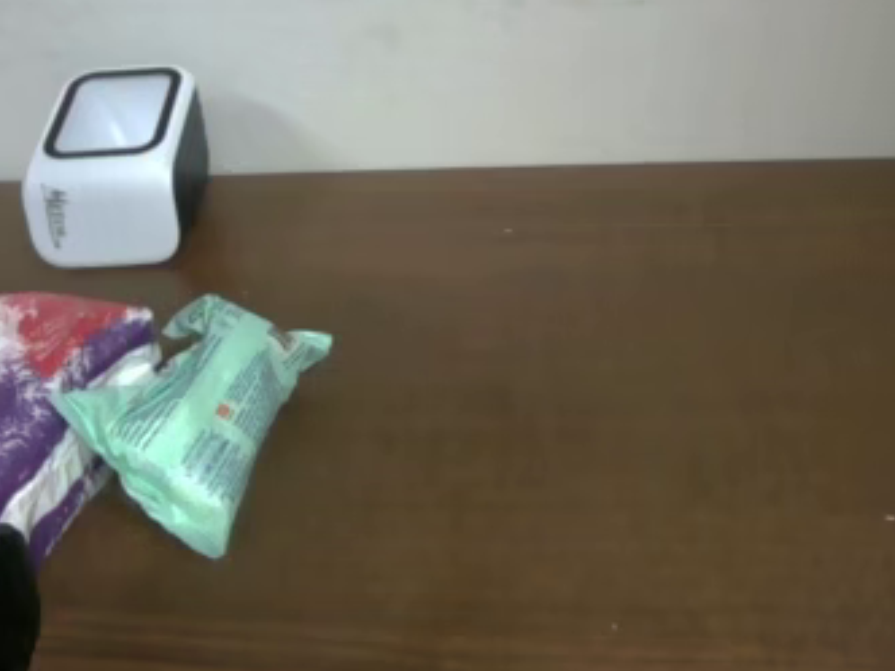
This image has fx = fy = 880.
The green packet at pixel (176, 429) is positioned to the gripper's left.
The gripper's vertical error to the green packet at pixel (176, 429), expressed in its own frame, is 5.0 inches down.
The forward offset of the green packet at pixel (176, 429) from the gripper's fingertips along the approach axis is 7.9 inches.
